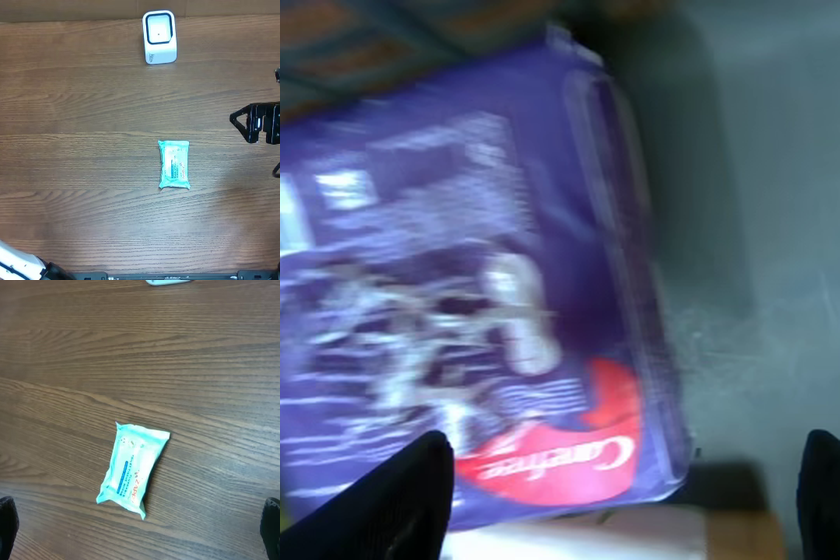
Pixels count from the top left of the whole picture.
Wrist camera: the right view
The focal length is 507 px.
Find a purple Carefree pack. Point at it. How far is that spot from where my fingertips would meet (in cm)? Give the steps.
Where the fingertips would meet: pixel (610, 460), depth ≈ 9.5 cm
Purple Carefree pack: pixel (428, 281), depth ≈ 12.1 cm
Forward = object depth − fingertip depth = 12.1 − 9.5 = 2.6 cm
Right of the fingertips ≈ -4.4 cm
Down from the fingertips ≈ -3.4 cm
Straight-line distance = √(forward² + right² + down²) = √(2.6² + (-4.4)² + (-3.4)²) = 6.1 cm
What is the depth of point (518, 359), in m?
0.124
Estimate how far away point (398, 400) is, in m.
0.129
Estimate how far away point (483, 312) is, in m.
0.122
